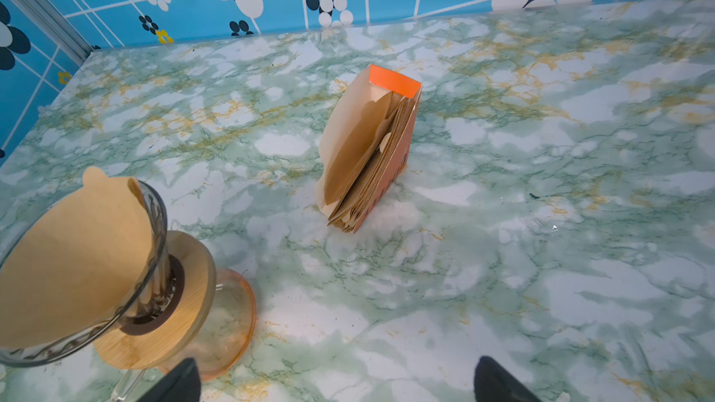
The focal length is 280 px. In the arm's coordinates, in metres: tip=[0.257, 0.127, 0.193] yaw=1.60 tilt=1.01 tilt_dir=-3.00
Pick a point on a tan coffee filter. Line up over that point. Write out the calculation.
Tan coffee filter: at (71, 255)
Spot straight below the gripper: (371, 381)
Error right in the picture ≈ -0.192 m
Error up in the picture ≈ 0.072 m
Picture right, in the arm's axes = (cos(yaw), sin(yaw)) = (cos(1.60), sin(1.60)) = (-0.029, 1.000)
Picture up, in the arm's axes = (-sin(yaw), cos(yaw)) = (-1.000, -0.029)
Move = error right · picture right + error up · picture up = -0.192 · (-0.029, 1.000) + 0.072 · (-1.000, -0.029) = (-0.066, -0.194) m
Goal = tip + move = (0.257, 0.127) + (-0.066, -0.194) = (0.191, -0.067) m
Length of the move = √((-0.066)² + (-0.194)²) = 0.205 m
Already lined up (within 0.02 m)? 0.205 ≥ 0.02, so no
